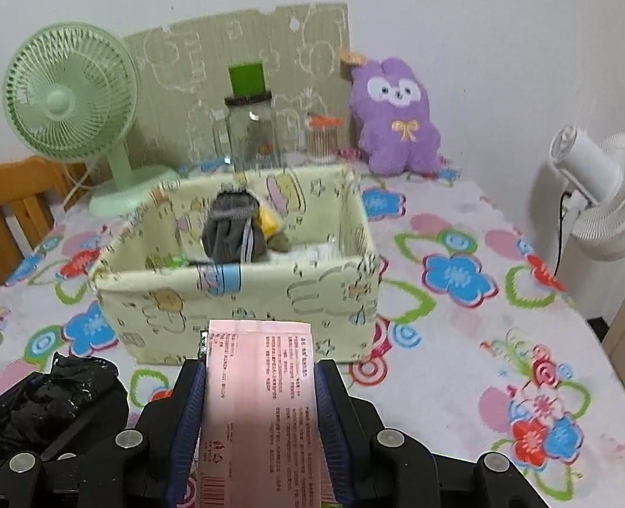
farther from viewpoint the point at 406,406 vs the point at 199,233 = point at 199,233
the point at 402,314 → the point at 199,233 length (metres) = 0.210
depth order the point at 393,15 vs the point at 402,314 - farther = point at 393,15
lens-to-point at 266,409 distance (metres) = 0.107
